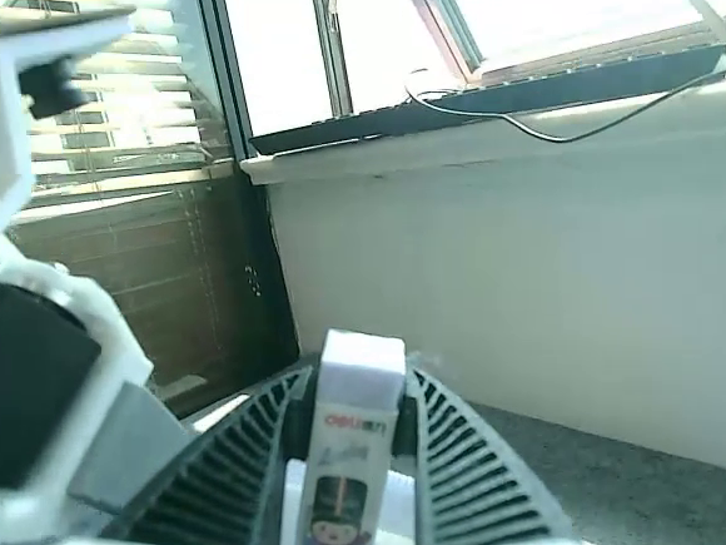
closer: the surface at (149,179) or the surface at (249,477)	surface at (249,477)
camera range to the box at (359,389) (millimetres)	111
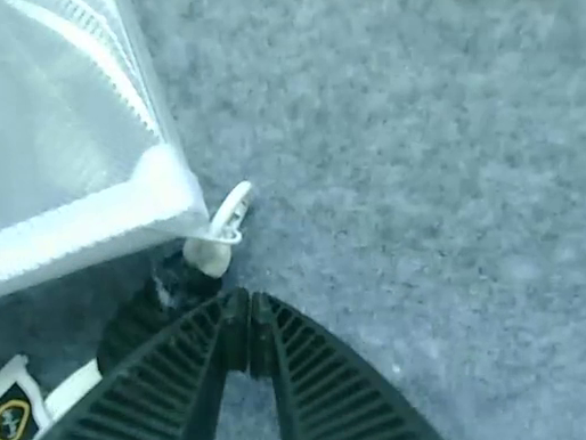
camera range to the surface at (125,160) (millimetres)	127
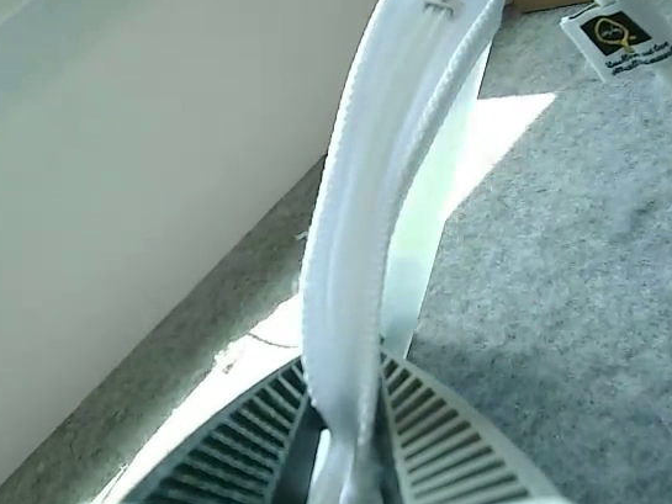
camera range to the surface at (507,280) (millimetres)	305
